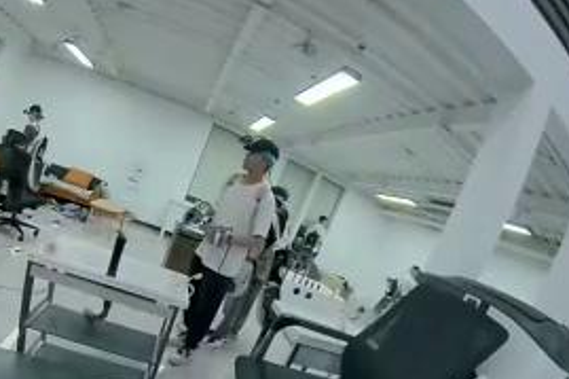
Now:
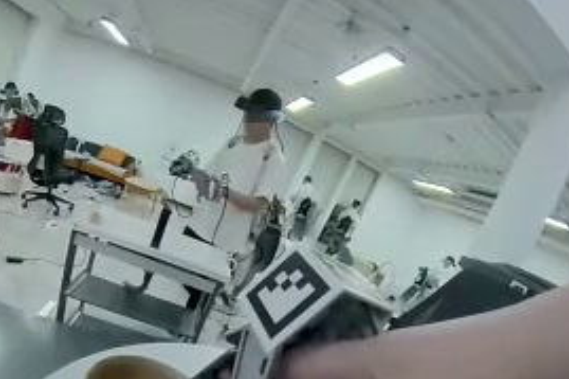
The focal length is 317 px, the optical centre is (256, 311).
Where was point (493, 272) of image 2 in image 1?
[447, 286]
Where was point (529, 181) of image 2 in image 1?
[484, 190]
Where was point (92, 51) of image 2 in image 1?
[55, 74]
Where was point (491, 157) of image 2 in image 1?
[450, 168]
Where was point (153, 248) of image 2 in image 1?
[110, 277]
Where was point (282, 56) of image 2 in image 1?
[242, 76]
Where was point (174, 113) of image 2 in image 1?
[139, 135]
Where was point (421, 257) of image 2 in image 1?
[388, 268]
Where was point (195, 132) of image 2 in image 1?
[160, 153]
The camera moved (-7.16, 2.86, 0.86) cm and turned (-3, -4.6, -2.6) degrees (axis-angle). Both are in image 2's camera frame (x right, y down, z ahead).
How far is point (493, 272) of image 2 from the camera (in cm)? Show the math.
Match in image 1: (447, 286)
Lens distortion: too large to triangulate
Depth ≈ 103.6 cm
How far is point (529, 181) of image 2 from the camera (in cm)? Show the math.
Match in image 1: (484, 190)
Lens distortion: too large to triangulate
Depth ≈ 138.7 cm
